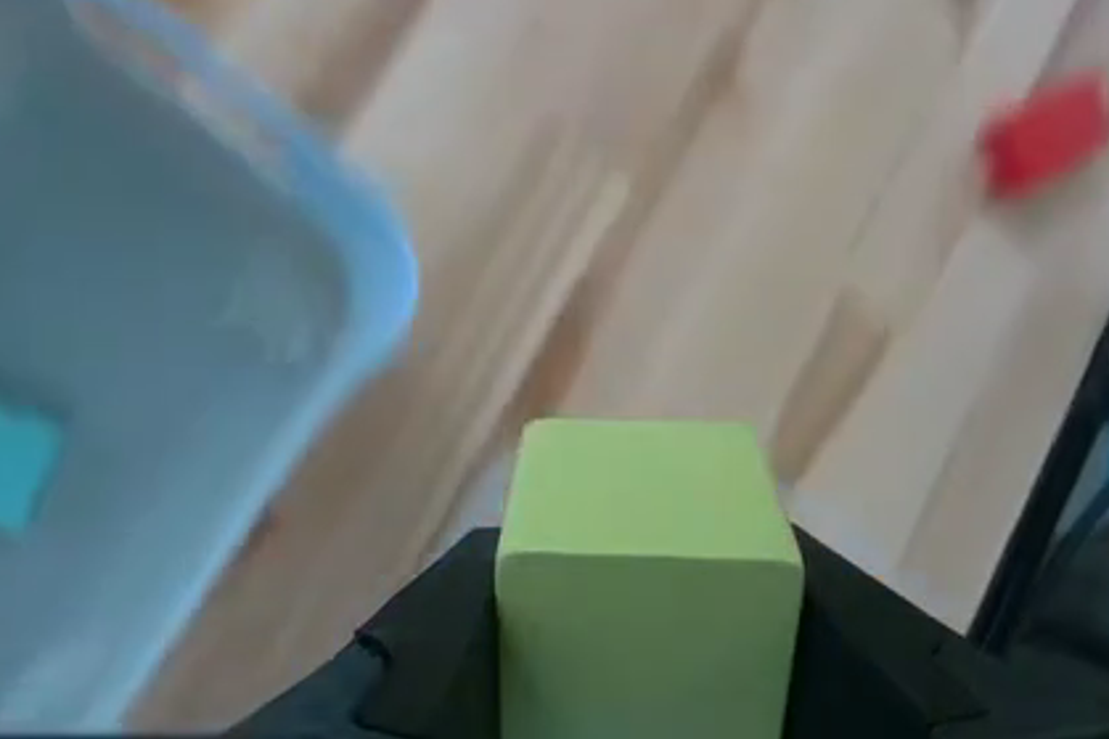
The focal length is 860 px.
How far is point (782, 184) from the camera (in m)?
0.312
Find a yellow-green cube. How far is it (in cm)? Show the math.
Pixel: (647, 549)
Edges: (498, 592), (799, 607)
Apparent size = √((799 − 498)² + (607 − 592)²) = 301 px
Physical size ≈ 2.9 cm
Distance = focal length × physical size / apparent size = 860 × 2.9 / 301 = 8.3 cm
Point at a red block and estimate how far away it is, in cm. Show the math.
Pixel: (1049, 136)
Edges: (1027, 98), (1067, 173)
Apparent size = √((1067 − 1027)² + (173 − 98)²) = 85 px
Physical size ≈ 3.5 cm
Distance = focal length × physical size / apparent size = 860 × 3.5 / 85 = 35.4 cm
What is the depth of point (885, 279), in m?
0.331
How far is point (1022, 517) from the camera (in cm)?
36.3
